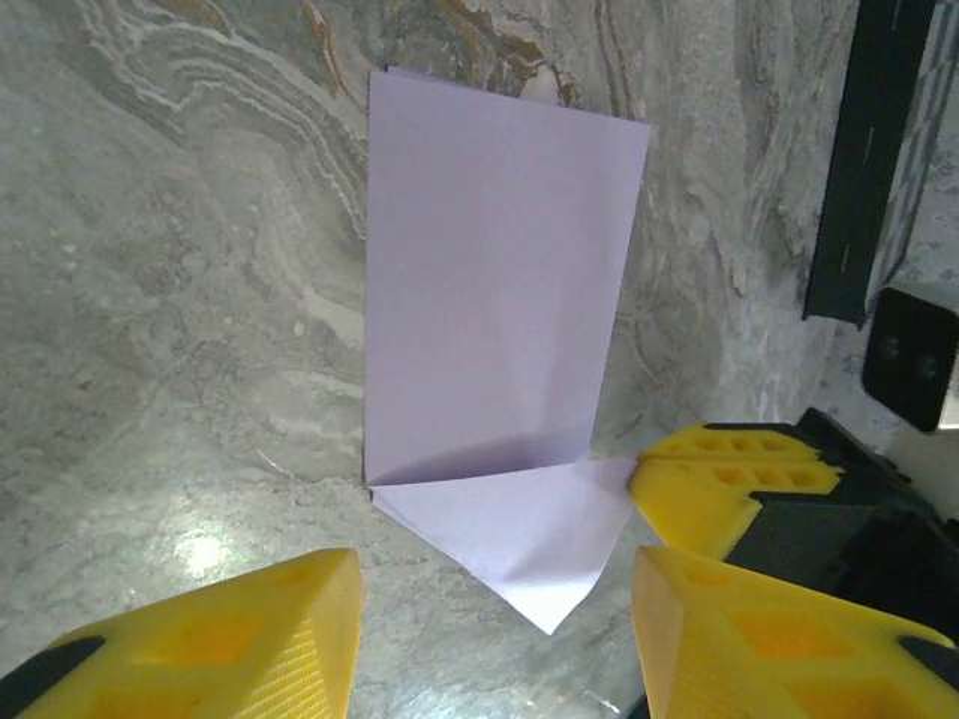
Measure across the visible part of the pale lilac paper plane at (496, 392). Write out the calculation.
Physical size ≈ 14.6 cm
Endpoints: (488, 585), (510, 98)
Size in the image = √((510 - 488)² + (585 - 98)²) = 487 px
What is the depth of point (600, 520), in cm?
21.2
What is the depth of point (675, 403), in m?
0.296
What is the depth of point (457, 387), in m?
0.159
